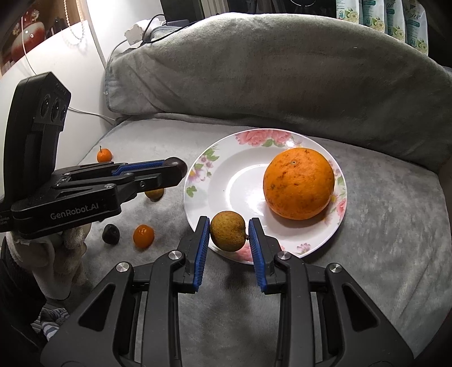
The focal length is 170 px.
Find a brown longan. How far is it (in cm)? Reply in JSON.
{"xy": [228, 231], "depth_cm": 11.2}
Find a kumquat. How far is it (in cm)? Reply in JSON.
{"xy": [144, 235], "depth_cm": 17.6}
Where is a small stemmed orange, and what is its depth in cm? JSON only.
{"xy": [104, 154], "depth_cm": 31.2}
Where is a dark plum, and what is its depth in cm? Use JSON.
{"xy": [110, 234], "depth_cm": 17.9}
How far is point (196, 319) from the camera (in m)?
0.12
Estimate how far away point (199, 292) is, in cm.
13.7
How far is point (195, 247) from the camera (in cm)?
8.6
